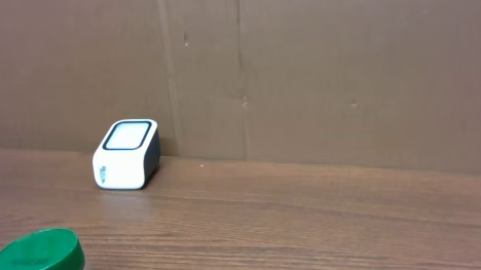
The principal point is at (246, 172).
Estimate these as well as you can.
Report the vector from the camera to the white barcode scanner as three numbers in cm, with axes x right, y down, z forward.
-19.6, -2.9, 54.9
Express the location of the jar relative to the camera as a 3D vector in cm, with the axes being x right, y down, z forward.
-17.2, 7.1, 27.9
